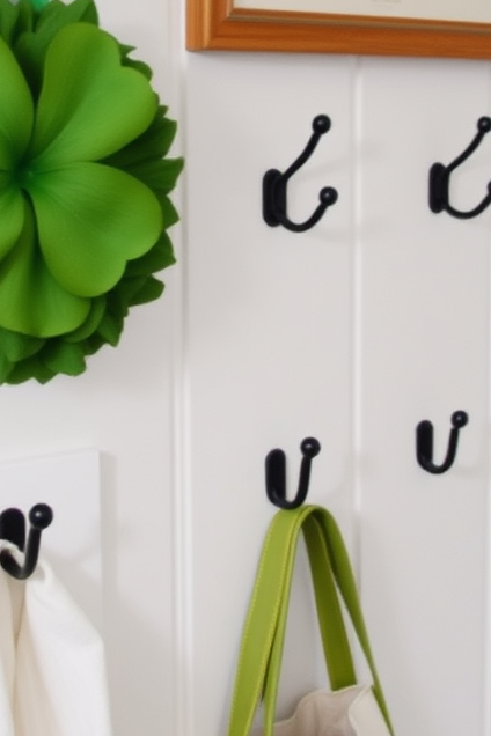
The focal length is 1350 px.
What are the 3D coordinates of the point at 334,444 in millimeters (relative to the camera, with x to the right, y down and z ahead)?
(75, 65, 1157)

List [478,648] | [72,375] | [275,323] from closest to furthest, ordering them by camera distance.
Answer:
[72,375] → [275,323] → [478,648]

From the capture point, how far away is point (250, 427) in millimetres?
1095

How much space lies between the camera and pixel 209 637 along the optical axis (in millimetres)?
1092

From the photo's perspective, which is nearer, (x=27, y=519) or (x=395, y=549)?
(x=27, y=519)

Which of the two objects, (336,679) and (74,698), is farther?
(336,679)

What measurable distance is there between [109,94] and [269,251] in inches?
10.5

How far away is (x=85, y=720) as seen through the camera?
3.06 feet

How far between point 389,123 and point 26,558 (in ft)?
1.61

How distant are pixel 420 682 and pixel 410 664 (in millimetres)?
24

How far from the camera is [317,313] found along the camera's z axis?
3.70ft

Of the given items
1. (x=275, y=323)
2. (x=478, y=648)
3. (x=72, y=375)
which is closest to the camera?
(x=72, y=375)

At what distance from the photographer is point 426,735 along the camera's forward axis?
1.27 m

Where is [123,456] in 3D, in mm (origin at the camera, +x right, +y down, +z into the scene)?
(-92, 66, 1019)

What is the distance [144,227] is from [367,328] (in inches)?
13.7

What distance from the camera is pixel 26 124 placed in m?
0.83

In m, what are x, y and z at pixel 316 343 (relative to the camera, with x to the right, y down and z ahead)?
(0.06, -0.02, 1.13)

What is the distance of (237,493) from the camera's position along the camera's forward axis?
1.10 meters

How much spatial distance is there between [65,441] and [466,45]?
499 mm

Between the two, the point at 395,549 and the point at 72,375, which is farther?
the point at 395,549

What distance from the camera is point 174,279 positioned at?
3.37 feet

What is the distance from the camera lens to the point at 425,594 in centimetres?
125

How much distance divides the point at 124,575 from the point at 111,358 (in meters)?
0.17
